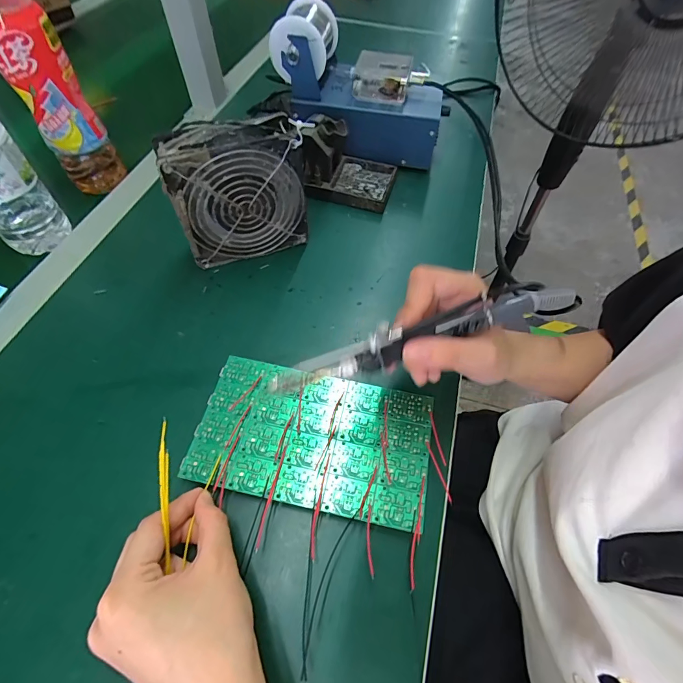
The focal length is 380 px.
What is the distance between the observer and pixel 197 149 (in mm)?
303

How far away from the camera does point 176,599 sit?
0.190m

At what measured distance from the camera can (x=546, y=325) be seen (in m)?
1.333

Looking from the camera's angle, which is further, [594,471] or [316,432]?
[316,432]

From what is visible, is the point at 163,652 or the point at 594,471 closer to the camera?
the point at 163,652

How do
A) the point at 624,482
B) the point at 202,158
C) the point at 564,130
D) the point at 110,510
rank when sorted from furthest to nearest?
the point at 564,130 > the point at 202,158 > the point at 110,510 > the point at 624,482

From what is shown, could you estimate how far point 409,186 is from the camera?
1.587 ft

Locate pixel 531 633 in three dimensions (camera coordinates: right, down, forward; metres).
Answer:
(0.135, 0.208, 0.269)

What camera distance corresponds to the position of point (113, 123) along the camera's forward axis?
0.956 m

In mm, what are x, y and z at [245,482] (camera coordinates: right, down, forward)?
(-68, 100, 269)

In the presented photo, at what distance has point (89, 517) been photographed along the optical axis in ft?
0.877

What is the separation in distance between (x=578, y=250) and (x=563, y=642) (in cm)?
160.4

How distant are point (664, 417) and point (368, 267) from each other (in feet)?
0.897

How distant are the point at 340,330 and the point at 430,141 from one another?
0.276 metres

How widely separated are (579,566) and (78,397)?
0.374 meters

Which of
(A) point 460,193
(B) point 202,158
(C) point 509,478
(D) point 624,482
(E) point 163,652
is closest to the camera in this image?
(E) point 163,652

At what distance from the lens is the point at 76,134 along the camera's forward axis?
40.8 centimetres

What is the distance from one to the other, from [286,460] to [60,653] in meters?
0.168

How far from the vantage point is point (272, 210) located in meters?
0.363

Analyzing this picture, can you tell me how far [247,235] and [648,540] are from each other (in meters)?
0.373

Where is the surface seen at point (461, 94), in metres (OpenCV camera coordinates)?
(0.195, -0.402, 0.614)

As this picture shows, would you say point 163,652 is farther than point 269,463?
No

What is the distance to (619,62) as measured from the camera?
0.532m
